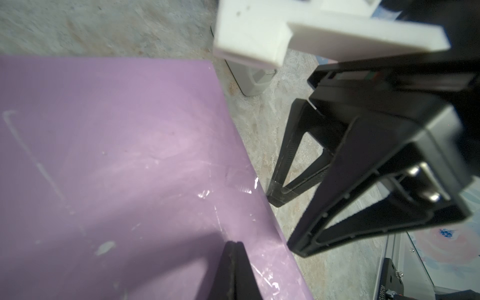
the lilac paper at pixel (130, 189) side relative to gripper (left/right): Left.
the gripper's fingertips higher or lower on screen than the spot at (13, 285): Higher.
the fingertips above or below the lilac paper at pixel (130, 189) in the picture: Below.
